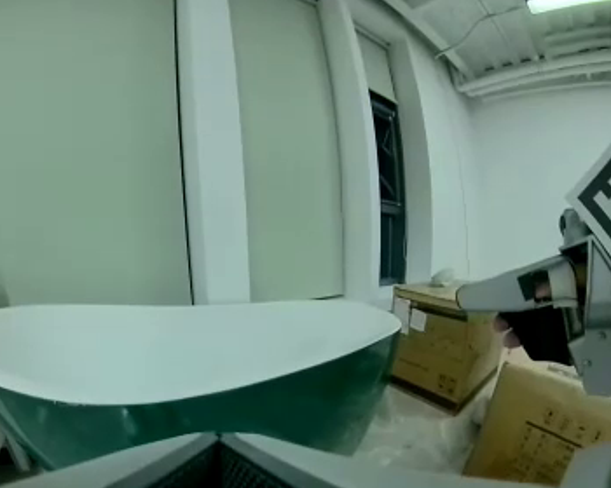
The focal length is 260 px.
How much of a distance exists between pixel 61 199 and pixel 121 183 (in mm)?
260

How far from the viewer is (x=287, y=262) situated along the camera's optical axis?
1.414 m

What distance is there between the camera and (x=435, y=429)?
39.35 inches

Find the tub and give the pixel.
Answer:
[177,361]

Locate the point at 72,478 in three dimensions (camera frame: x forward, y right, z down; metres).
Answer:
(0.036, -0.063, 0.068)

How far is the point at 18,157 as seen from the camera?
26.19 inches

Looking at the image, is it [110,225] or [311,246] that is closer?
[110,225]

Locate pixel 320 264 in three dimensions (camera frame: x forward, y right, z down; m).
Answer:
(1.556, 0.086, 0.113)

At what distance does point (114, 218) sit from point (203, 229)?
15.28 inches

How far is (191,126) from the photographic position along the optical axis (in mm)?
1065

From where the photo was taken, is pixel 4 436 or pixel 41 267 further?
pixel 41 267

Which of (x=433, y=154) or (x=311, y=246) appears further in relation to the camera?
(x=433, y=154)

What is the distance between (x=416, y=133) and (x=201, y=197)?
174.5 centimetres

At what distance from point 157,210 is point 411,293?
125.9 cm

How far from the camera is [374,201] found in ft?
5.204

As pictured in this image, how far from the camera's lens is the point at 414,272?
2.083m

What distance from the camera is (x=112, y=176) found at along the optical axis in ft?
3.026

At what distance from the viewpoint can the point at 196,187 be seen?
1049 mm
